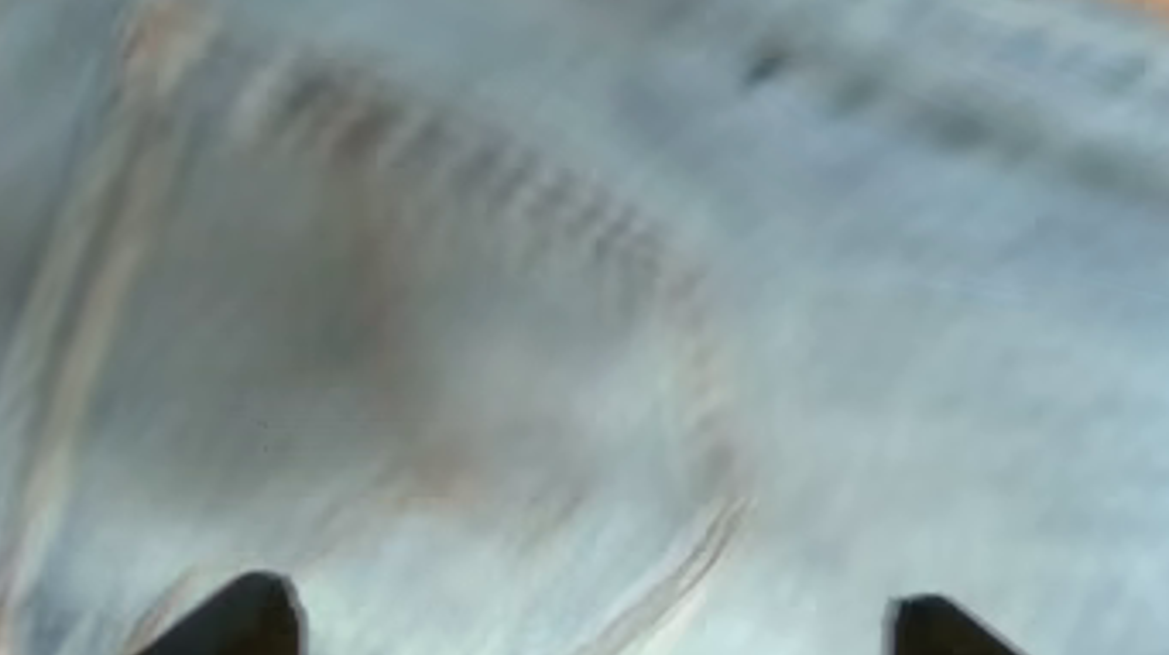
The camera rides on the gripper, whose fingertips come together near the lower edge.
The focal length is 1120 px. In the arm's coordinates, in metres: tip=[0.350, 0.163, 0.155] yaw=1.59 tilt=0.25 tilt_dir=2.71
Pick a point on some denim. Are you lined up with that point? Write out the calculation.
Denim: pixel (258, 145)
Where the gripper would land: (515, 220)
Gap right in the image ≈ -0.057 m
Gap up in the image ≈ 0.017 m
Image right, in the arm's axes = (cos(yaw), sin(yaw)) = (cos(1.59), sin(1.59)) = (-0.019, 1.000)
Image up, in the arm's axes = (-sin(yaw), cos(yaw)) = (-1.000, -0.019)
Move = gap right × image right + gap up × image up = -0.057 × (-0.019, 1.000) + 0.017 × (-1.000, -0.019) = (-0.016, -0.057) m
Target = tip + move = (0.350, 0.163) + (-0.016, -0.057) = (0.334, 0.106) m
Length of the move = √((-0.016)² + (-0.057)²) = 0.059 m
Lined up (within 0.02 m)? 0.059 ≥ 0.02, so no
